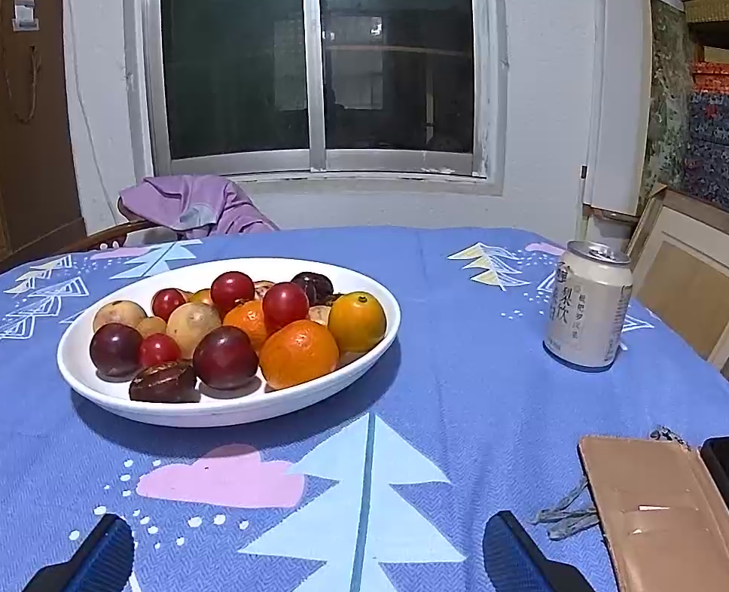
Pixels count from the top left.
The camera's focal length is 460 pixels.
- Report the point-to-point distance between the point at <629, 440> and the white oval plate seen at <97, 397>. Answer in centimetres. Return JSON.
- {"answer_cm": 31.8}
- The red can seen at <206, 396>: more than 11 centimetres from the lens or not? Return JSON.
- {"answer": null}
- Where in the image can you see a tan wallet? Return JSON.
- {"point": [662, 540]}
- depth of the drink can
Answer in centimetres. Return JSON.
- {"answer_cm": 32.0}
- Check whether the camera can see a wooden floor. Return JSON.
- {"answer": false}
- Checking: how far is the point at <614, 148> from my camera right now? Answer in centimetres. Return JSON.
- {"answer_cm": 132.0}
